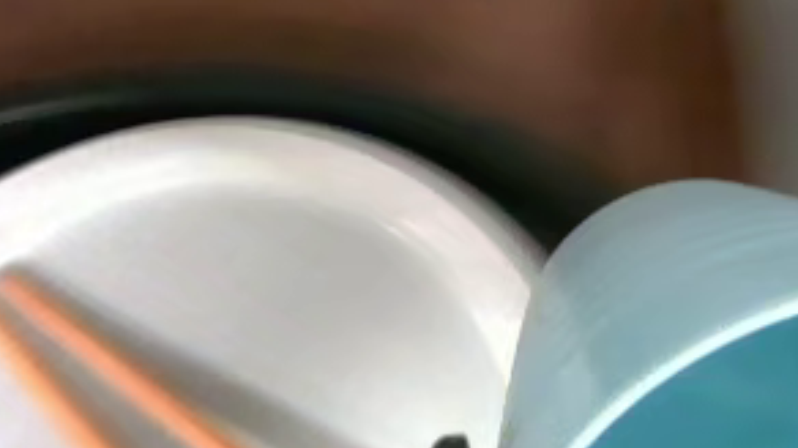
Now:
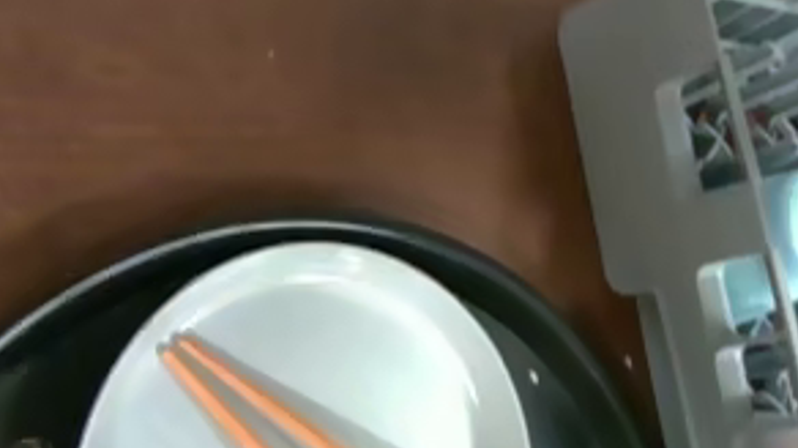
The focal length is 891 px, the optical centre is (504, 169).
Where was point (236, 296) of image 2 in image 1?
[93, 206]
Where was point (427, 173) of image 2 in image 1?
[465, 13]
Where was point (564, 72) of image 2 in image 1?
out of view
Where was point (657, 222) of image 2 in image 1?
out of view
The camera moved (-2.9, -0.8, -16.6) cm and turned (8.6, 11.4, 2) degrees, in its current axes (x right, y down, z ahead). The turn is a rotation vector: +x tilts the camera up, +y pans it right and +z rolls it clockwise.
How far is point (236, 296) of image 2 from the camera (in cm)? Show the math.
Same point in image 1: (93, 206)
Lens distortion: small
Without the rotation = (93, 206) rotated by (-8.6, -11.4, -2) degrees = (-155, 376)
Parallax in x = -155 - 236 = -391 px
Pixels from centre = -155 - 504 = -659 px
Depth = (focal length × move right - pixels from centre × move ahead) / parallax = (891 × (-2.9) - (-659) × (-16.6)) / (-391) = (-2583.9 - 10939.4) / (-391) = -13523.3 / (-391) = 34.6 cm
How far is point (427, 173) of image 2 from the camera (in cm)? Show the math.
Same point in image 1: (465, 13)
Lens distortion: small
Without the rotation = (465, 13) rotated by (-8.6, -11.4, -2) degrees = (282, 151)
Parallax in x = 282 - 427 = -145 px
Pixels from centre = 282 - 504 = -222 px
Depth = (focal length × move right - pixels from centre × move ahead) / parallax = (891 × (-2.9) - (-222) × (-16.6)) / (-145) = (-2583.9 - 3685.2) / (-145) = -6269.1 / (-145) = 43.2 cm
